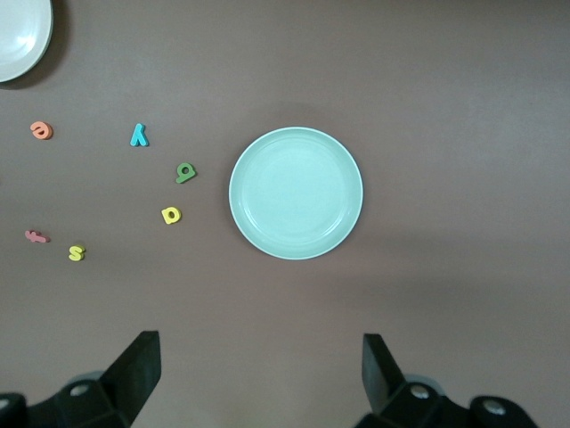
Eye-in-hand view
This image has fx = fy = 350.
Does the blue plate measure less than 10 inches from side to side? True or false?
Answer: True.
